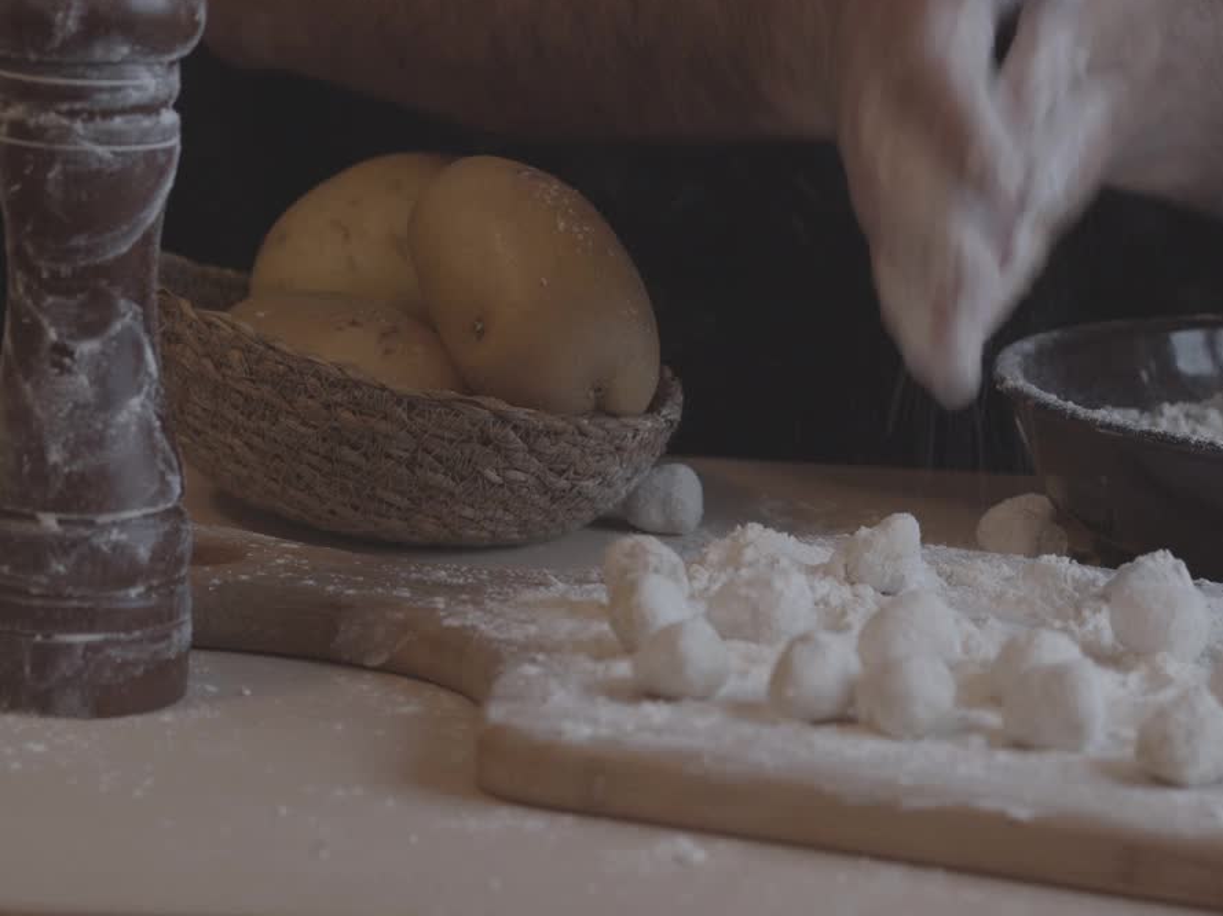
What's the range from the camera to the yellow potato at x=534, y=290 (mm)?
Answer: approximately 1209 millimetres
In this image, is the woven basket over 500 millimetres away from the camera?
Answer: yes
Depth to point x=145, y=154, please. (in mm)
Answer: approximately 990 millimetres
